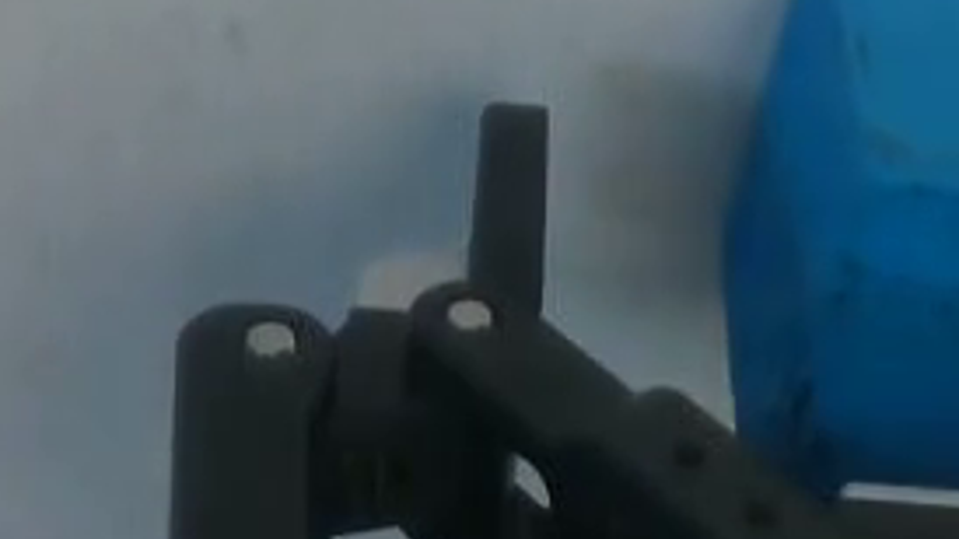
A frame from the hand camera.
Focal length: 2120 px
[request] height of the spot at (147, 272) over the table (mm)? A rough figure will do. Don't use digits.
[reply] Zero millimetres.
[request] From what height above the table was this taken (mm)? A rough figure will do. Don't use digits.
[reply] Two hundred thirteen millimetres.
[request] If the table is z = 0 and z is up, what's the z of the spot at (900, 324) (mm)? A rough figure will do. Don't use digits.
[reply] Fifty-two millimetres.
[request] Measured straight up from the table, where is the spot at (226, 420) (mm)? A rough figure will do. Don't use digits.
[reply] Eighty-three millimetres.
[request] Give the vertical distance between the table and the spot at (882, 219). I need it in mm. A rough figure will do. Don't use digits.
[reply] Fifty-one millimetres.
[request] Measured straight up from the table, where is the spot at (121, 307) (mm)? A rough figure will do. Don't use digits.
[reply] Zero millimetres.
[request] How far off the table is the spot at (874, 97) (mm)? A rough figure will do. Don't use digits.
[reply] Thirty-seven millimetres.
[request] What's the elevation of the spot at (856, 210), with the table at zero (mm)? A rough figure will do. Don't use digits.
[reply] Fifty millimetres.
